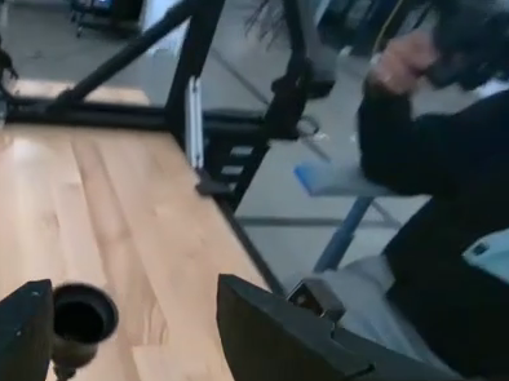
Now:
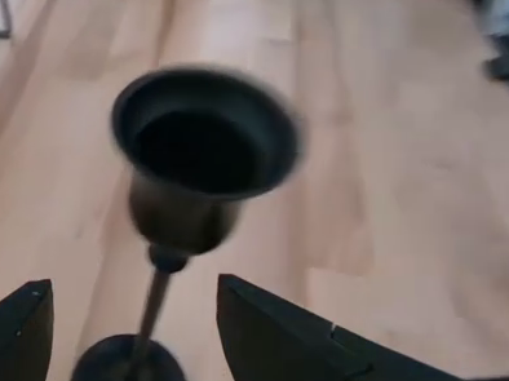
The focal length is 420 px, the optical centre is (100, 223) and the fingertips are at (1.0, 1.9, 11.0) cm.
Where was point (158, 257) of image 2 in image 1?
[60, 370]
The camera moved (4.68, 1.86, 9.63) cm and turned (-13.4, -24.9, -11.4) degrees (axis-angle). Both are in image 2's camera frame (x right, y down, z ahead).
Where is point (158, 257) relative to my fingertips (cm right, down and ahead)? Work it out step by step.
Same point in image 1: (60, 370)
Lens distortion: small
Corrected for the turn = (60, 370) rotated by (13.4, 24.9, 11.4) degrees = (226, 277)
Disparity in x = 226 − 158 = 68 px
Pixels from centre = 226 − 100 = 126 px
Depth = (focal length × move right − pixels from centre × move ahead) ÷ disparity = (420 × 4.68 − 126 × 9.63) ÷ 68 = (1965.6 − 1213.38) ÷ 68 = 752.22 ÷ 68 = 11.1 cm
Right of the camera = (x − centre x) × depth ÷ focal length = (158 − 100) × 11.1 ÷ 420 = 1.5 cm
Down from the camera = (y − centre y) × depth ÷ focal length = (257 − 223) × 11.1 ÷ 420 = 0.9 cm
From the fingertips = (right, down, depth) − fingertips = (1.5, 0.9, 11.1) − (1.0, 1.9, 11.0) = (0.5, -1.0, 0.1) cm
Would closing now pinch that exact spot? maybe
